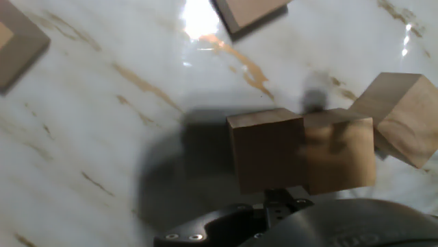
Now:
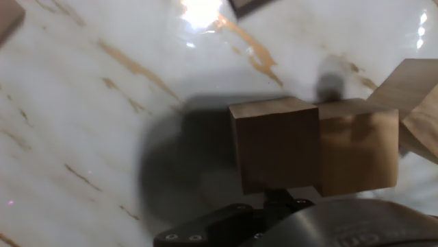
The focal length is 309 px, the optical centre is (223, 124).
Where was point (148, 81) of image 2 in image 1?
[156, 97]
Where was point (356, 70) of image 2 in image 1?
[338, 83]
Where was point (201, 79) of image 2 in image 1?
[202, 94]
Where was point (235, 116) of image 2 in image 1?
[232, 126]
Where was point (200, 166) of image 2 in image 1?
[202, 171]
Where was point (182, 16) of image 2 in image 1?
[184, 40]
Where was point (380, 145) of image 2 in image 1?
[358, 148]
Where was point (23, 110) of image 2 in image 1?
[46, 124]
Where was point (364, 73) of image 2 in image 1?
[345, 86]
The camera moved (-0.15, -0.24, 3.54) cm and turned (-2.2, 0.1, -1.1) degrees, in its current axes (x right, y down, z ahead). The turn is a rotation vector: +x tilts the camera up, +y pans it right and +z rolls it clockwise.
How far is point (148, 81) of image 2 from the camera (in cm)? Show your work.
In image 1: (156, 97)
Lens distortion: small
Without the rotation = (156, 97) rotated by (2.2, -0.1, 1.1) degrees = (156, 84)
Parallax in x = 156 - 148 = 8 px, too small to triangulate
Estimated depth ≈ 25.9 cm
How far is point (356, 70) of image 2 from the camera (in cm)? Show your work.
In image 1: (338, 83)
Lens distortion: small
Without the rotation = (338, 83) rotated by (2.2, -0.1, 1.1) degrees = (339, 73)
Parallax in x = 339 - 356 = -17 px
Pixels from centre = 339 - 223 = 116 px
Depth = (focal length × move right - pixels from centre × move ahead) / parallax = (309 × (-0.15) - 116 × 3.54) / (-17) = (-46.35 - 410.64) / (-17) = -456.99 / (-17) = 26.9 cm
